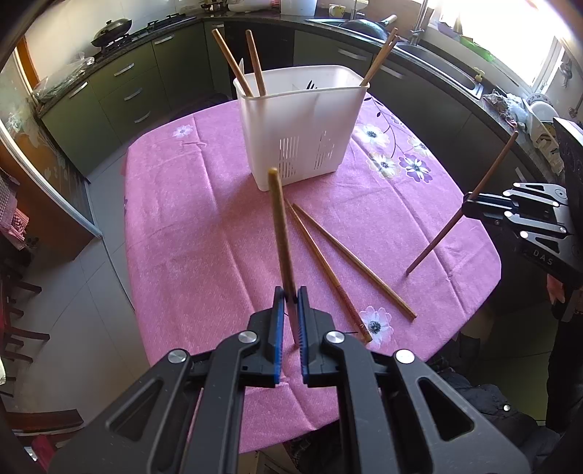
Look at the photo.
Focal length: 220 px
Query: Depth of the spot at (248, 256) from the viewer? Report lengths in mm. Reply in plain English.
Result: Measured from the camera, the spot at (248, 256) is 276 millimeters away.
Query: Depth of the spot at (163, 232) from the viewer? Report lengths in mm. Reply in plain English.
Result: Measured from the camera, the spot at (163, 232) is 285 millimeters away.
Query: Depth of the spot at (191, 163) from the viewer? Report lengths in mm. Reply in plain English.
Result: Measured from the camera, the spot at (191, 163) is 339 millimeters away.
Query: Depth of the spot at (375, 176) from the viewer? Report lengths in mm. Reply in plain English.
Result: Measured from the camera, the spot at (375, 176) is 341 millimeters away.
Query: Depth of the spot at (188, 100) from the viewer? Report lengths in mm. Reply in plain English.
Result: Measured from the camera, the spot at (188, 100) is 1421 millimeters away.
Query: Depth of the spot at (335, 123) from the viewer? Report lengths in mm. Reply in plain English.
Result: Measured from the camera, the spot at (335, 123) is 236 millimeters away.
